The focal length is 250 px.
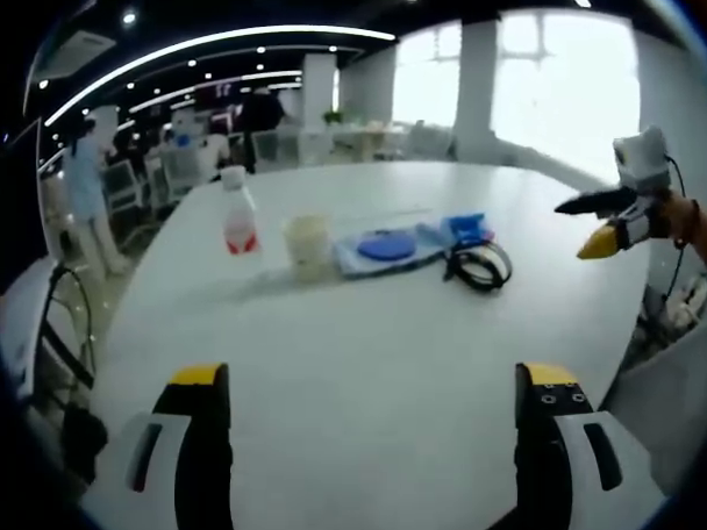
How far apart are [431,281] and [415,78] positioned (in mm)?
4123

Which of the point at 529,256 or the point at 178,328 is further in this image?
the point at 529,256

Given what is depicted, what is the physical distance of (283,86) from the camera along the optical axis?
14.799 ft

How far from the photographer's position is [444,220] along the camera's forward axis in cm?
45.4

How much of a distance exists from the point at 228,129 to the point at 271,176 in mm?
2344

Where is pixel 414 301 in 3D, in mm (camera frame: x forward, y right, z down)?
(331, 84, 51)

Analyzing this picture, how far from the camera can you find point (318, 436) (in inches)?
7.16

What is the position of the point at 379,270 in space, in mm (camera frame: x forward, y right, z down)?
(383, 41, 8)

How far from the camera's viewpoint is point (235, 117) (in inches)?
93.83

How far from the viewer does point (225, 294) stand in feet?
1.110

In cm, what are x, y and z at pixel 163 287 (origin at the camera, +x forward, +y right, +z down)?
(34.2, -34.0, 4.1)

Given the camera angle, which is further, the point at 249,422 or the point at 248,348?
the point at 248,348

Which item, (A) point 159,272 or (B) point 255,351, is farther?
(A) point 159,272

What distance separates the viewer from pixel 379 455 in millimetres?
167

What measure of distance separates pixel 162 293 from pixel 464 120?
3.333m

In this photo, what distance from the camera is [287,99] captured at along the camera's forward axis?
182.96 inches

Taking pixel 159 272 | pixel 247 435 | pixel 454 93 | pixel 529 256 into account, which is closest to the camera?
pixel 247 435

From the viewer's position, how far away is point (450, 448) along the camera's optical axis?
0.540 feet

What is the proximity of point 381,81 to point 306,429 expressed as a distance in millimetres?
5199

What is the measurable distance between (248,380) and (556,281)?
52.7cm

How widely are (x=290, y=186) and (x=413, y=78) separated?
3791 millimetres

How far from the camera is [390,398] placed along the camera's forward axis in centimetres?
21.6

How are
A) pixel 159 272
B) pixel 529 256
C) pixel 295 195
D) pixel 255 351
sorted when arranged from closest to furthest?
1. pixel 255 351
2. pixel 159 272
3. pixel 529 256
4. pixel 295 195
